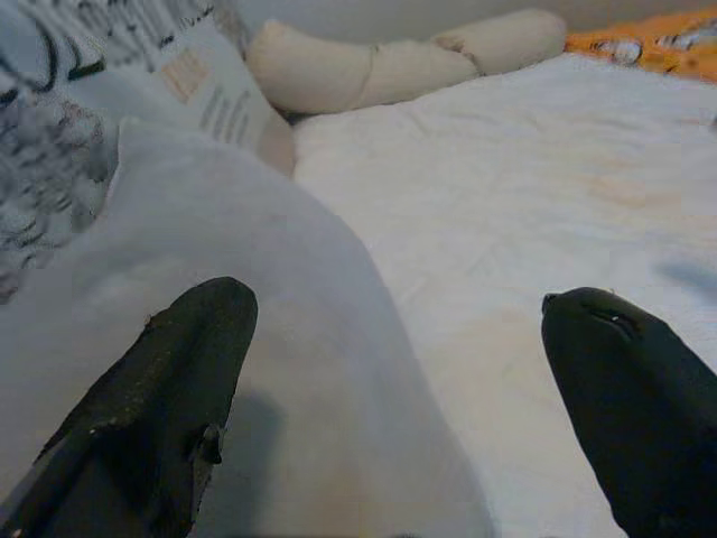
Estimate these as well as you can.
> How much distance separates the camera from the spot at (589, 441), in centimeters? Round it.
About 8cm.
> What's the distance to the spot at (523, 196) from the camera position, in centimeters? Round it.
About 58cm.
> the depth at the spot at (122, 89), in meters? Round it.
About 0.38m.
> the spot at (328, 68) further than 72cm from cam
Yes.
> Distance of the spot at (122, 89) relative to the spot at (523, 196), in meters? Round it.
About 0.45m.
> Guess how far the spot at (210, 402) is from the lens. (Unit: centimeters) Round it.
About 8cm.
